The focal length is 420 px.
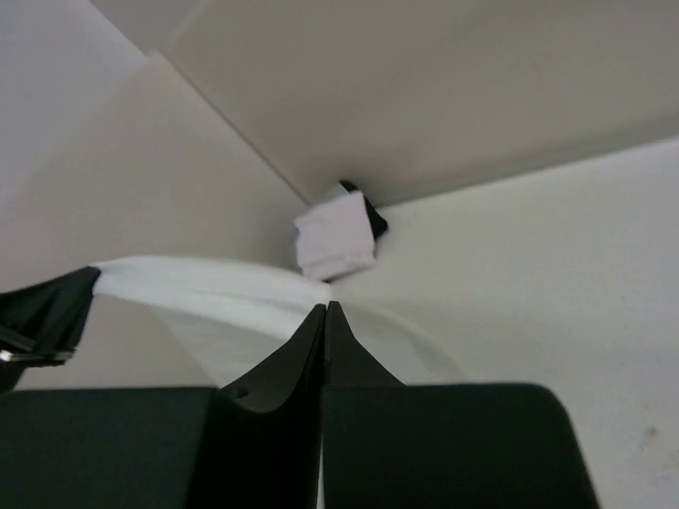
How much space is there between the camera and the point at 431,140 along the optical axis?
803mm

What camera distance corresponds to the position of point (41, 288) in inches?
14.84

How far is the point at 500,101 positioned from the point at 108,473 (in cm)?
75.4

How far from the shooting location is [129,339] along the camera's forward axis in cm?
80.7

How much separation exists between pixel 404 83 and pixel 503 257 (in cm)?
34.0

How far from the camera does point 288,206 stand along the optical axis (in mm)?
1124

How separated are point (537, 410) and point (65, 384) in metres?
0.877

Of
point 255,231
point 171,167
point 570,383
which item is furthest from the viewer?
point 255,231

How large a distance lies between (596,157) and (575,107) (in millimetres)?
88

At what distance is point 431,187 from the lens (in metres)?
0.912

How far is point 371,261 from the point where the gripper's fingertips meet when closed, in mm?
716

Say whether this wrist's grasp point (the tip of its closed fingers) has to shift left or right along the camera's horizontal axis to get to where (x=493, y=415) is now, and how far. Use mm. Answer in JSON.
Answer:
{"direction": "right", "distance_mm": 17}

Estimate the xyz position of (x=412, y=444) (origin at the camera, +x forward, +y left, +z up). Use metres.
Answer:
(0.031, -0.005, -0.014)

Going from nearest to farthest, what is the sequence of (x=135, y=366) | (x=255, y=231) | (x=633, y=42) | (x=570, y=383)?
(x=570, y=383) → (x=633, y=42) → (x=135, y=366) → (x=255, y=231)

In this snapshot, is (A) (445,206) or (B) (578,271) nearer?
(B) (578,271)

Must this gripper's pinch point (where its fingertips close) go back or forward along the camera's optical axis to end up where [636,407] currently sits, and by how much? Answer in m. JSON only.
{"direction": "forward", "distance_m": 0.280}

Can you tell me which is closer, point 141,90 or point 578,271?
point 578,271

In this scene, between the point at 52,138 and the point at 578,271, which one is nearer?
the point at 578,271

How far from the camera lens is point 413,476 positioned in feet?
0.097

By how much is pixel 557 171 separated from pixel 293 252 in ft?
2.119

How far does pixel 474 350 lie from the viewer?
59.2cm

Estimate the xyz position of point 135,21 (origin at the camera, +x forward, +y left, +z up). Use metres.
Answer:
(0.818, 0.409, 0.470)

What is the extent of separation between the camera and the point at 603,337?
1.610 feet

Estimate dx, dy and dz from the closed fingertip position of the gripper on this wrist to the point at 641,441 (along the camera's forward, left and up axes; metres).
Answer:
(0.261, -0.303, -0.163)

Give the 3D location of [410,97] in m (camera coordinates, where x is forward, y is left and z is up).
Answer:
(0.738, -0.122, 0.286)

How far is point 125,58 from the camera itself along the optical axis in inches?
33.18

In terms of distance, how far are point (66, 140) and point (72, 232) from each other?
0.171 metres
